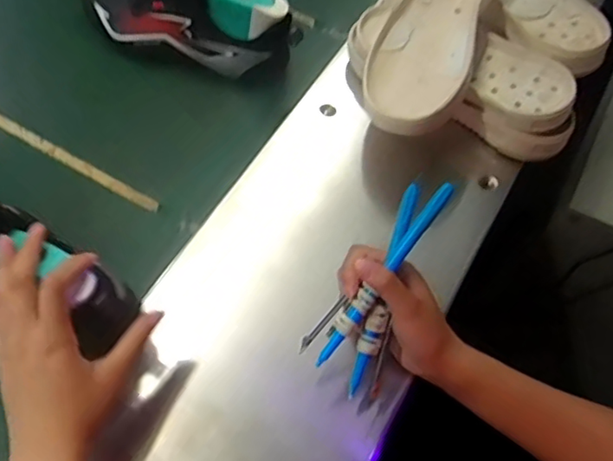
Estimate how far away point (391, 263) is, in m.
0.44
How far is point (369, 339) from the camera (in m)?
0.44
